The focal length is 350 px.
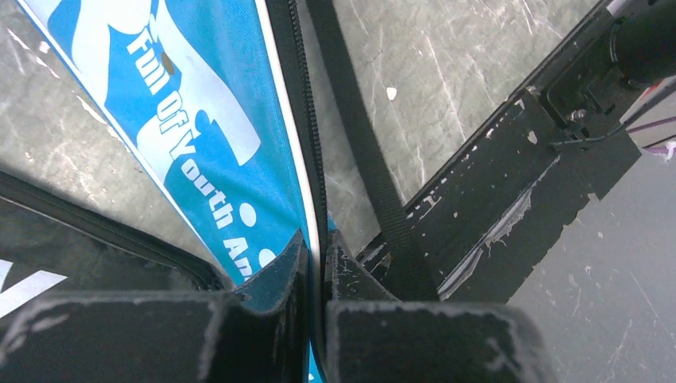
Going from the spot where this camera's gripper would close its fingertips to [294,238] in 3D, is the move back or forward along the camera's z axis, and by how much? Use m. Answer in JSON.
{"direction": "back", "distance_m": 0.024}

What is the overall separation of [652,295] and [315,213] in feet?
1.246

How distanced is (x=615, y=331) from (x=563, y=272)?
8.2 centimetres

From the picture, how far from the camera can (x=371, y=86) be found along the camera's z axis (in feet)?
0.897

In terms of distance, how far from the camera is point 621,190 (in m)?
0.318

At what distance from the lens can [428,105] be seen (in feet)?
0.929

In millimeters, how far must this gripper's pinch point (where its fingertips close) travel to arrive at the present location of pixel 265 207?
62

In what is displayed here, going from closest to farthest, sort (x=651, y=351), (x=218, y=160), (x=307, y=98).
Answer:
(x=307, y=98)
(x=218, y=160)
(x=651, y=351)

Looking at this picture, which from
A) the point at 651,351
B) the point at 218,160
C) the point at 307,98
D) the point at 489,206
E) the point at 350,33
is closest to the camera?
the point at 307,98

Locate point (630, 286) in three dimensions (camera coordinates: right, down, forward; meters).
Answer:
(0.275, 0.087, 0.319)

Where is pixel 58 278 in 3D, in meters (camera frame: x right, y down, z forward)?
(-0.167, 0.051, 0.204)

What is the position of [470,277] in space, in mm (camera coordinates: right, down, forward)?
(111, 69, 283)

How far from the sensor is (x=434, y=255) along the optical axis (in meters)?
0.281

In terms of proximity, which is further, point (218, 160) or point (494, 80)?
point (494, 80)

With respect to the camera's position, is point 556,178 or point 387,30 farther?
point 556,178

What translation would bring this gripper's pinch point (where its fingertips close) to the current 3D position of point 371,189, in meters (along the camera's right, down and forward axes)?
(0.033, -0.021, 0.122)

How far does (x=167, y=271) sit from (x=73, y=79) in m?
0.145

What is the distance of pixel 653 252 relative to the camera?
0.325 metres

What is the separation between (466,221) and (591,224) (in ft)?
0.411

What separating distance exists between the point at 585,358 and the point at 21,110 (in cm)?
48.5

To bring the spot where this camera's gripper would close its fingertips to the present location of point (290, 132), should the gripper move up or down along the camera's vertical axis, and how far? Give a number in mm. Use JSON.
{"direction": "up", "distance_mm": 39}

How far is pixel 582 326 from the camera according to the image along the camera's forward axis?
0.307 m

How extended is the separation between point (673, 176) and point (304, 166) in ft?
1.309

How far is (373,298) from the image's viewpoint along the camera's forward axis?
76mm

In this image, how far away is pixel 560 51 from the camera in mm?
310

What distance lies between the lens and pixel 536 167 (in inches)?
11.88

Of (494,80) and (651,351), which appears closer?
(494,80)
